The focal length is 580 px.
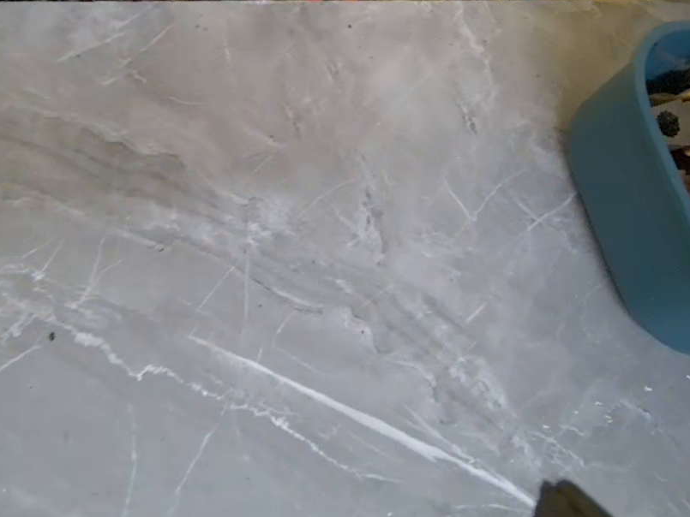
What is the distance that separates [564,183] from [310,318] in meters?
0.174

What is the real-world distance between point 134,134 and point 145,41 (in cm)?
5.1

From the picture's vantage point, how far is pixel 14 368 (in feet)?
0.714

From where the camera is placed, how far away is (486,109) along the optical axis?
1.132 feet

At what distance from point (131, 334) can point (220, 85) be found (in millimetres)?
126

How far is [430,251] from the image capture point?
12.03 inches

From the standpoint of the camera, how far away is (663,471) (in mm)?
322

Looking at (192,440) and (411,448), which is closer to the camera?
(192,440)

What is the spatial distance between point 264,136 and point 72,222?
0.102 m

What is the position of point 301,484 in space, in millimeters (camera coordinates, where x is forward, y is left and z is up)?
(252, 21, -87)

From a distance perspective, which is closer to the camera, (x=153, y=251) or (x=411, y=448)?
(x=153, y=251)

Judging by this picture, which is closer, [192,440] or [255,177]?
[192,440]

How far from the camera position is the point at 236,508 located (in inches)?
9.44

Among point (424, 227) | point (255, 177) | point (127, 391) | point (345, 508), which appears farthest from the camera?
point (424, 227)

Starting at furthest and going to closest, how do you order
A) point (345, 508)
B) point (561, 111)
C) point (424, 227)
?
point (561, 111), point (424, 227), point (345, 508)

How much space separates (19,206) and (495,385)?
234mm

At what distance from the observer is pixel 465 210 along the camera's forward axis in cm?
32.0

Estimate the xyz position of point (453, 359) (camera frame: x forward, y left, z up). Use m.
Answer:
(0.295, -0.049, -0.043)

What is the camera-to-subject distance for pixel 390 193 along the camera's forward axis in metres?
0.306

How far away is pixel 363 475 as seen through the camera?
0.264 m

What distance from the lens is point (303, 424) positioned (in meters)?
0.259

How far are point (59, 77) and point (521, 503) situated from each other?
0.927 ft

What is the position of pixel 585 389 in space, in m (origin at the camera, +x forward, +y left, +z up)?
(0.319, -0.115, -0.058)
